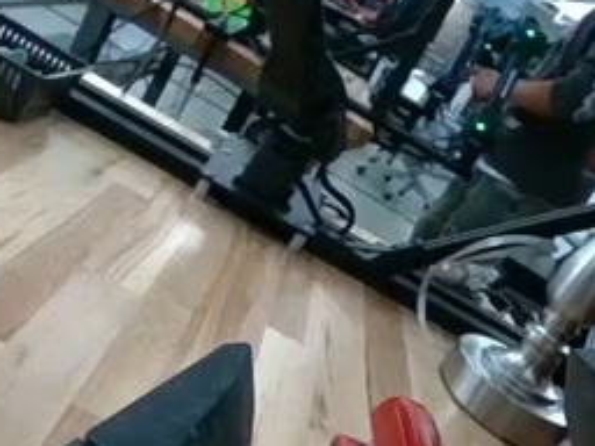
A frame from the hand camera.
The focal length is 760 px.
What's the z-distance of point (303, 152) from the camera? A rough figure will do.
It's roughly 0.76 meters from the lens.
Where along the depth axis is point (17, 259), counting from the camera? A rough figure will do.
Close to 0.48 meters.
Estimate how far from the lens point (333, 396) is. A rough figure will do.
The camera is 0.54 meters from point (333, 396).
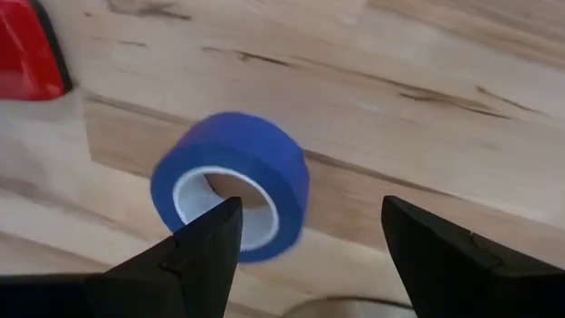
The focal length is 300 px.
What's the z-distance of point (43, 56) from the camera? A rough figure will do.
It's roughly 0.12 meters from the lens.
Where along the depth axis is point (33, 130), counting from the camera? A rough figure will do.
Close to 0.17 meters.
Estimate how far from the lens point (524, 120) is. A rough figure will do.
The camera is 0.10 meters from point (524, 120).
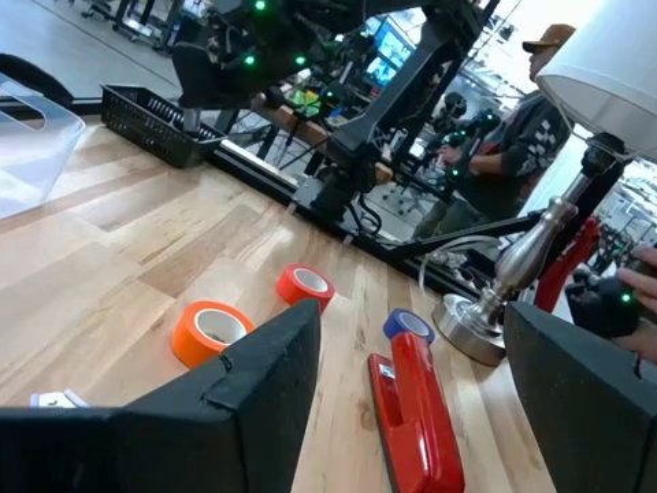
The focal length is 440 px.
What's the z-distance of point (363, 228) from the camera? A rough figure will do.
It's roughly 0.79 meters from the lens.
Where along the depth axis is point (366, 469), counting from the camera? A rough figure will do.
Close to 0.34 meters.
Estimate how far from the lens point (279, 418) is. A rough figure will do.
The camera is 0.08 meters from point (279, 418).
